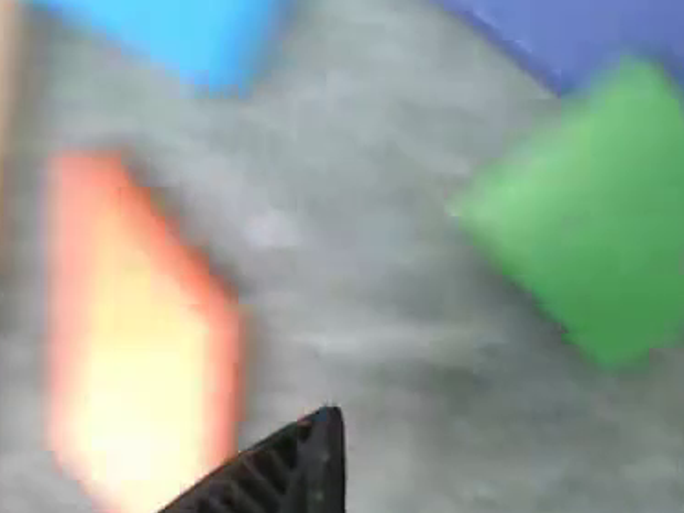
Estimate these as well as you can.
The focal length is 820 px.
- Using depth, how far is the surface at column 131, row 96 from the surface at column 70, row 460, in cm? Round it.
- About 6 centimetres.
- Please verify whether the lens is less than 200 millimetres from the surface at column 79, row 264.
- Yep.
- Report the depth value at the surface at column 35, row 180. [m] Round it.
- About 0.14 metres.
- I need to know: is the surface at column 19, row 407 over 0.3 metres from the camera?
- Nope.
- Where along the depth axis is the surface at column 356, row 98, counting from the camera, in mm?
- About 137 millimetres.
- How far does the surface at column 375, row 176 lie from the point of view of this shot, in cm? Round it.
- About 14 centimetres.
